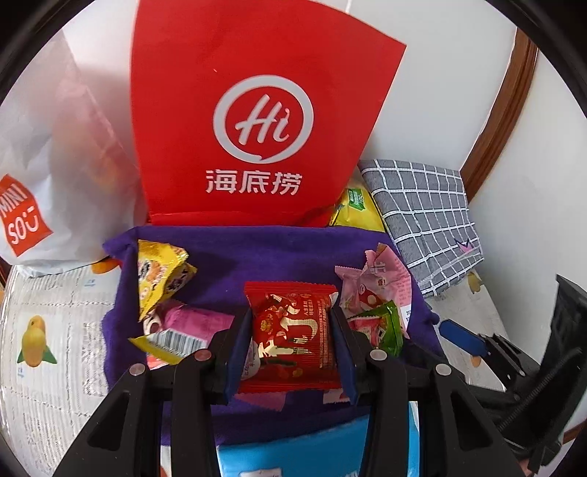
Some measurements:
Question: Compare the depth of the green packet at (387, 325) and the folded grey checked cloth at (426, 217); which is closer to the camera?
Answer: the green packet

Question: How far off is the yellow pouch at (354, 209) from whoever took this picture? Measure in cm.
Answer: 30.1cm

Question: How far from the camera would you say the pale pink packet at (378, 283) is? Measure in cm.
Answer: 20.6cm

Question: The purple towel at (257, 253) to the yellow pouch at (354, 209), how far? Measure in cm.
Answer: 14.8cm

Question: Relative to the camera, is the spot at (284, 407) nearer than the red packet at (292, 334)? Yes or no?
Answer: no

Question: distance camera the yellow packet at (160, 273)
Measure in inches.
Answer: 5.9in

